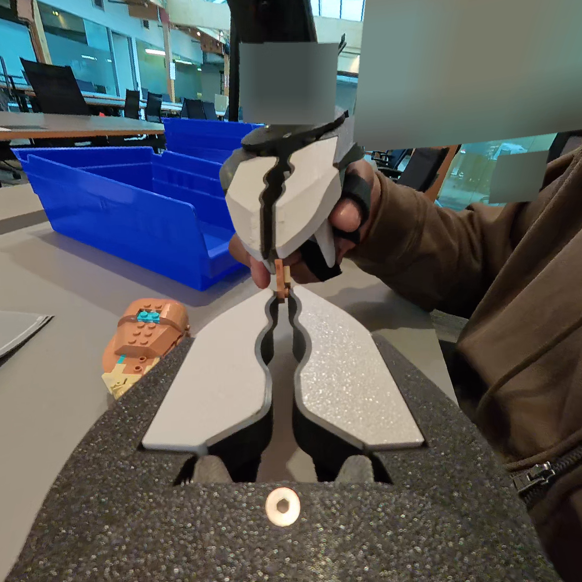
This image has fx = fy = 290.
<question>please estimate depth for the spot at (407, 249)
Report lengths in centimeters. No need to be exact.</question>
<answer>30 centimeters</answer>
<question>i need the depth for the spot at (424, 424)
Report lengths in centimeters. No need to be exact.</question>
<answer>7 centimeters</answer>
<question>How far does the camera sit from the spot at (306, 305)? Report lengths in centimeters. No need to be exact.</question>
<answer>11 centimeters</answer>
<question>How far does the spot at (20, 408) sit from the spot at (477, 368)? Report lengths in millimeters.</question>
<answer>349 millimeters</answer>
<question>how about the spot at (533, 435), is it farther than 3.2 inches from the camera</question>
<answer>yep</answer>
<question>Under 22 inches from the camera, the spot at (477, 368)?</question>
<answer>yep</answer>
